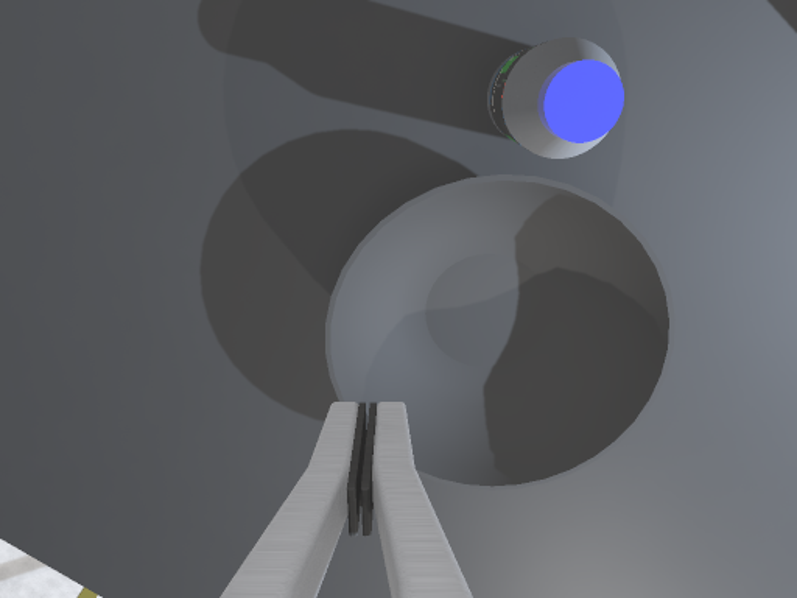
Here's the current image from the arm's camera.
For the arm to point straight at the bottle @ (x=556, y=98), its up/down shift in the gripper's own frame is 81 mm up.
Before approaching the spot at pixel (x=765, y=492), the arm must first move 271 mm right and 188 mm down.
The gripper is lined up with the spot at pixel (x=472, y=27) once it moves 47 mm right and 116 mm up.
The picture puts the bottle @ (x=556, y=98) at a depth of 214 mm.
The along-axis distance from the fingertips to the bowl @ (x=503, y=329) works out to 206 mm.
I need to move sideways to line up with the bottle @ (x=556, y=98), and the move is 67 mm right.
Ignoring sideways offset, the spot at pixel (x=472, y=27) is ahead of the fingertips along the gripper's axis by 209 mm.
